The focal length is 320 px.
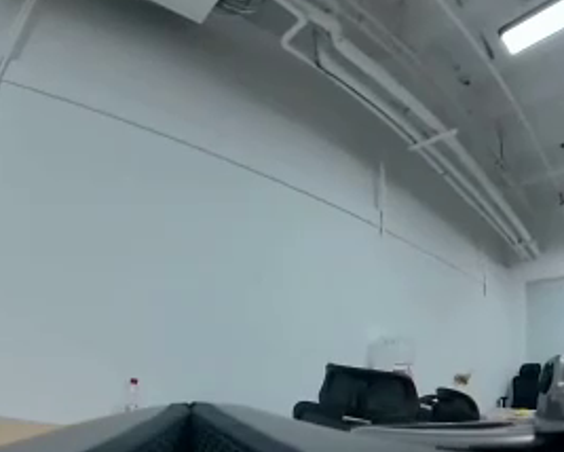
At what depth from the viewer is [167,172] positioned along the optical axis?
146.8 centimetres

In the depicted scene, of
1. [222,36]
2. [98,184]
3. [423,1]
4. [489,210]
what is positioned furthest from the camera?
[489,210]

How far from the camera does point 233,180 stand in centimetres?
173.2

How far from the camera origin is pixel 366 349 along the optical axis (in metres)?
2.190

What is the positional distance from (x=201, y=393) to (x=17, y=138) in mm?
1411

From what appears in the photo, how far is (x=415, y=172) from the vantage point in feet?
11.313

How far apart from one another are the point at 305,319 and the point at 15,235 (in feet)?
5.116

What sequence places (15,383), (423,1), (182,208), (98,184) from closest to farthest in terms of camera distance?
(15,383)
(98,184)
(182,208)
(423,1)

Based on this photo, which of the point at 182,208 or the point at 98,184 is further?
the point at 182,208

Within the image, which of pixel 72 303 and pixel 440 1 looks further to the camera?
pixel 440 1

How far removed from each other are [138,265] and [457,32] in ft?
11.450

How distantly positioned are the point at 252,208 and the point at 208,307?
62.1cm

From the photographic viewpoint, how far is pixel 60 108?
116.5 cm

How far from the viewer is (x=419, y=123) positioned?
8.326ft

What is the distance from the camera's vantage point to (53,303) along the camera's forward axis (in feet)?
3.199

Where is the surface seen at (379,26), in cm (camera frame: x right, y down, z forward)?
(74.2, -140.2, 213.9)

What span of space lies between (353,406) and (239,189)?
120.4 cm

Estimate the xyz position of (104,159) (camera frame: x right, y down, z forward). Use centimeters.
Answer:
(-77.6, -31.5, 126.1)

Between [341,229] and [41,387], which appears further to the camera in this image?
[341,229]

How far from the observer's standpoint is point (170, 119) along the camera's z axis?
5.100 feet

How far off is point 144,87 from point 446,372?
141.77 inches

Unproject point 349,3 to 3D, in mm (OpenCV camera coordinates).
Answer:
(515, -1478, 1976)

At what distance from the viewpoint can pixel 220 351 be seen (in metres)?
1.425
